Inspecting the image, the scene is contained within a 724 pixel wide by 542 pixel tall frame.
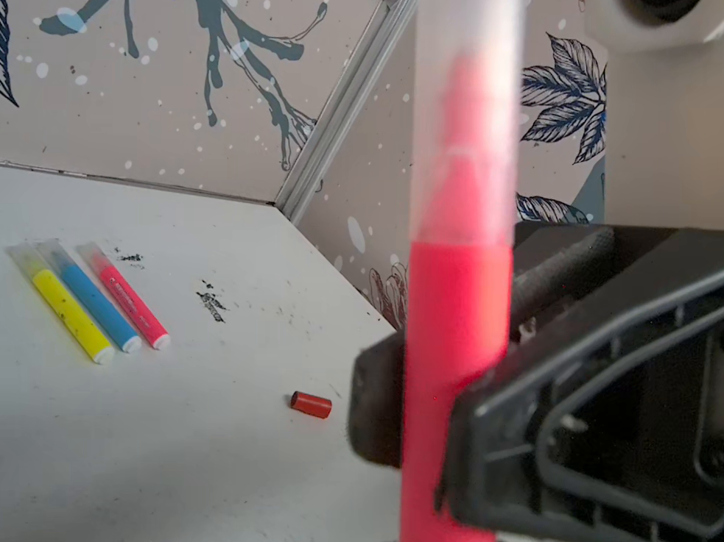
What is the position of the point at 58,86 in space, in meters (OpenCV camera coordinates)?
(-0.327, -0.191, 0.617)

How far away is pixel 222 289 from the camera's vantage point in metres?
0.607

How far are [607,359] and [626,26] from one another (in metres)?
0.076

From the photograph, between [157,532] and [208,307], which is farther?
[208,307]

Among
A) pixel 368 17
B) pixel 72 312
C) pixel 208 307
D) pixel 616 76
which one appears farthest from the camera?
pixel 368 17

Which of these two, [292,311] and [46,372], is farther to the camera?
[292,311]

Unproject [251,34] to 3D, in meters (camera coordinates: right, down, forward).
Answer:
(-0.145, -0.306, 0.728)

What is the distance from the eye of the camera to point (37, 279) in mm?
459

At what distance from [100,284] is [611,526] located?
0.509 meters

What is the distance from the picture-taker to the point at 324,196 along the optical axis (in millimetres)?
933

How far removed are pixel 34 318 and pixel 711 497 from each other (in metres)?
0.472

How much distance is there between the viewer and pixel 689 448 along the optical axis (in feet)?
0.289

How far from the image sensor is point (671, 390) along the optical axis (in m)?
0.091

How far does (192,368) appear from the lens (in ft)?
1.569

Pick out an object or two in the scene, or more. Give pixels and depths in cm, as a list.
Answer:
- translucent cap (471, 95): 6.4 cm

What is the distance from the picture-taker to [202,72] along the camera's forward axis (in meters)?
0.716

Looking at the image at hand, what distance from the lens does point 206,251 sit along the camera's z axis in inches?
25.93

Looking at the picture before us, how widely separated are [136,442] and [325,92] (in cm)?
63.7
